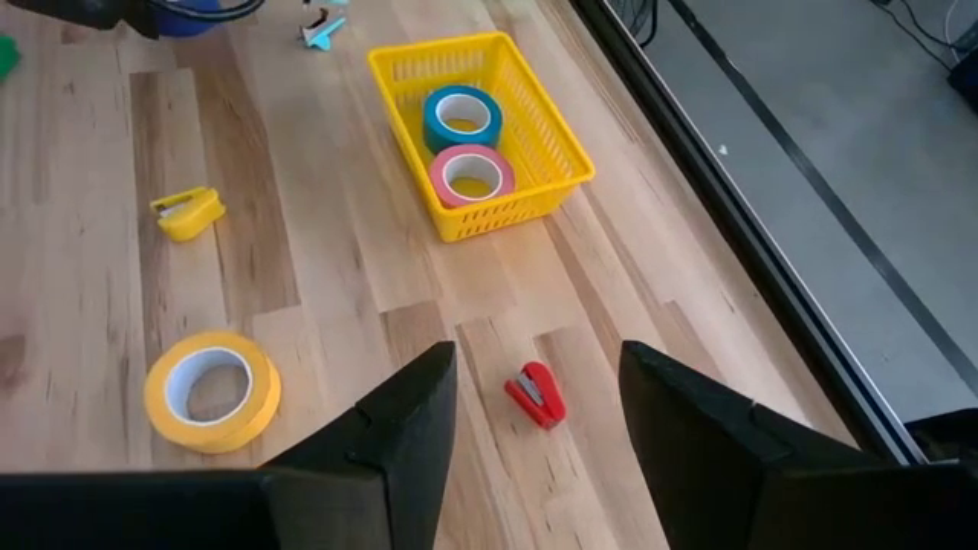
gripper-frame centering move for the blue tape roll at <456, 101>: 4.2 cm to the left and 4.8 cm up
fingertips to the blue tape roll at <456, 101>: 31.2 cm
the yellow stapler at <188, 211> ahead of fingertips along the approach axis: 20.8 cm
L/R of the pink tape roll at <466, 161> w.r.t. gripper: left
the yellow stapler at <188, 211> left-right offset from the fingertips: 20.4 cm to the left
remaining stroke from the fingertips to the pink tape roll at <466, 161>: 26.8 cm
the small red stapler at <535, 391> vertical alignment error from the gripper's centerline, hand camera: 11.3 cm down
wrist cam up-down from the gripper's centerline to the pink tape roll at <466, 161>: 0.8 cm up
